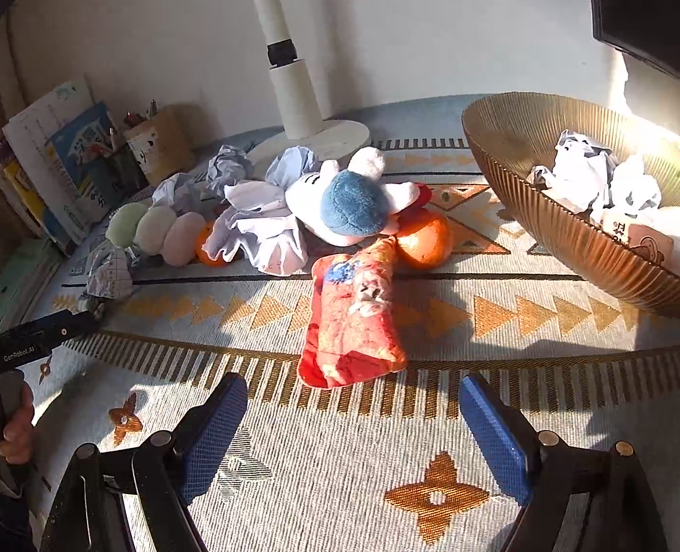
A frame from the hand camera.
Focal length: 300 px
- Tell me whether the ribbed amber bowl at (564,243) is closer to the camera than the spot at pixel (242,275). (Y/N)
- Y
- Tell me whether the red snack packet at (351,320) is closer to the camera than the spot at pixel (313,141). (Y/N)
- Y
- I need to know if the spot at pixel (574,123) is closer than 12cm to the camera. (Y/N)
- N
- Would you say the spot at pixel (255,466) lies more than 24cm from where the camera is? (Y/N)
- N
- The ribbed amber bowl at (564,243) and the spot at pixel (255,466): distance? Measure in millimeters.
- 186mm
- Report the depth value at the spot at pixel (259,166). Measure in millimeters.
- 317mm
